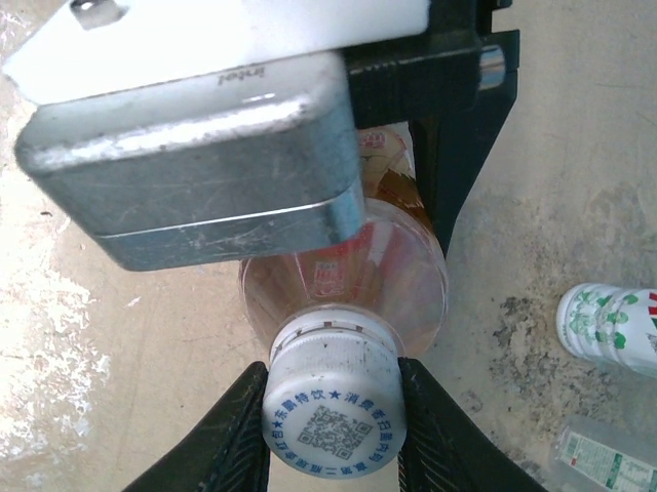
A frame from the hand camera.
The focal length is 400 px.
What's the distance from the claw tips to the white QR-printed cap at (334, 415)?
It measures 0.8 in.
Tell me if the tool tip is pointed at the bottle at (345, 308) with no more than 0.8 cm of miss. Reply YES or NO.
NO
